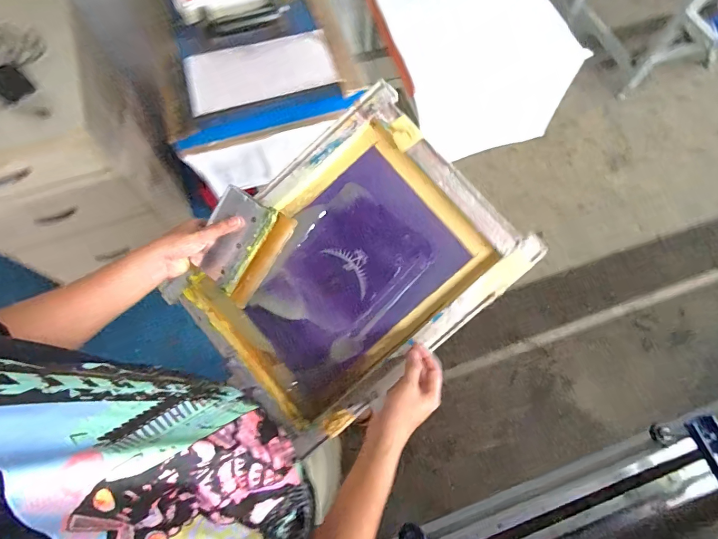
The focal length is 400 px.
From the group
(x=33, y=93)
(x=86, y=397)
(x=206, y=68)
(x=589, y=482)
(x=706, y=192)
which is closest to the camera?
(x=86, y=397)

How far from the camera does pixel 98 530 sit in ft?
0.74

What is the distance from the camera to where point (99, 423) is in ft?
0.94

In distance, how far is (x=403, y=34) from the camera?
3.488 ft

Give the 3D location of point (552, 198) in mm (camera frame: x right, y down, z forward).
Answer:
(869, -321, 1789)

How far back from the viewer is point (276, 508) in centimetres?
41.6

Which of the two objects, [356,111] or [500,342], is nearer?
[356,111]

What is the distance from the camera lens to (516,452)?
131.7 cm

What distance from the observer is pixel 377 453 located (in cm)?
48.2

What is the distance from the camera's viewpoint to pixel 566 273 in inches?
65.90

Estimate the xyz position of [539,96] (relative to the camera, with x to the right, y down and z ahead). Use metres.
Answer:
(0.490, -0.470, 1.079)

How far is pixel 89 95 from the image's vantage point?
1374 mm

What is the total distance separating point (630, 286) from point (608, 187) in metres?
0.44

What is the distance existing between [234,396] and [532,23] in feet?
3.72

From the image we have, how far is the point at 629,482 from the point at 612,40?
85.30 inches

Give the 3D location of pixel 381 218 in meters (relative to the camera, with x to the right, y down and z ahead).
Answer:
(0.037, -0.085, 0.656)

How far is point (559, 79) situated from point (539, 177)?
81.0 centimetres

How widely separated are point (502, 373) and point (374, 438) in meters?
1.13

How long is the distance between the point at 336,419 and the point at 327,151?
429mm

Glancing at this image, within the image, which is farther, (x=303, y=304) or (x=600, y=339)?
(x=600, y=339)

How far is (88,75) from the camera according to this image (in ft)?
4.42

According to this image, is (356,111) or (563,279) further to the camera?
(563,279)

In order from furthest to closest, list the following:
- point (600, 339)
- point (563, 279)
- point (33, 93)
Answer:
point (563, 279)
point (600, 339)
point (33, 93)
